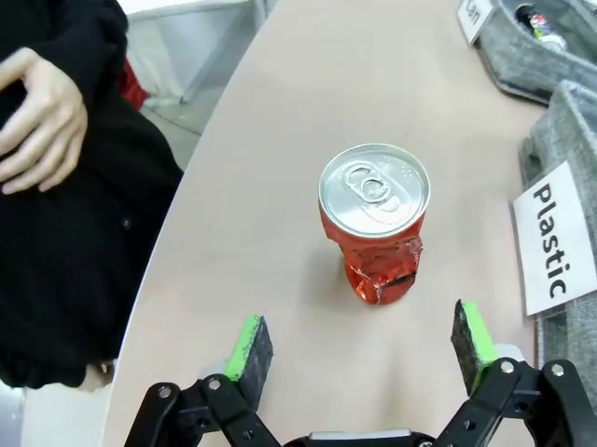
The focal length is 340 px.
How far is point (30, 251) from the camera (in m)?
0.23
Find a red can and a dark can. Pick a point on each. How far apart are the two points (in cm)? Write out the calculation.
Red can: pixel (374, 185), depth ≈ 14.9 cm
Dark can: pixel (529, 18), depth ≈ 37.5 cm
Offset in the image plane ≈ 46.5 cm
Depth offset = 37.5 - 14.9 = 22.6 cm
Distance = √(offset in the image plane² + depth offset²) = √(46.5² + 22.6²) = 51.7 cm
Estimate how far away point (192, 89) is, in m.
1.77
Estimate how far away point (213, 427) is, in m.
0.09
